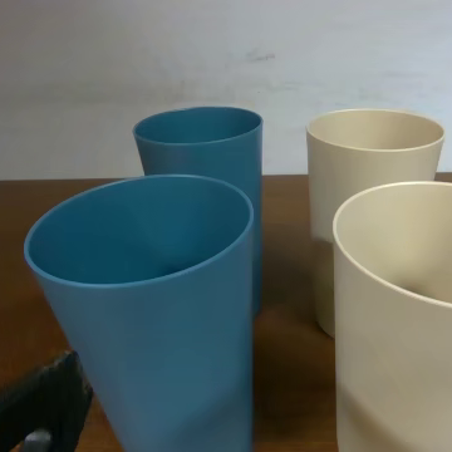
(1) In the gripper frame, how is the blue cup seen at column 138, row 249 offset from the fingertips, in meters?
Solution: left by 0.075 m, down by 0.030 m, forward by 0.111 m
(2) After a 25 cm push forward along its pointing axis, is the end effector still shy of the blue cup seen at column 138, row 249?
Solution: no
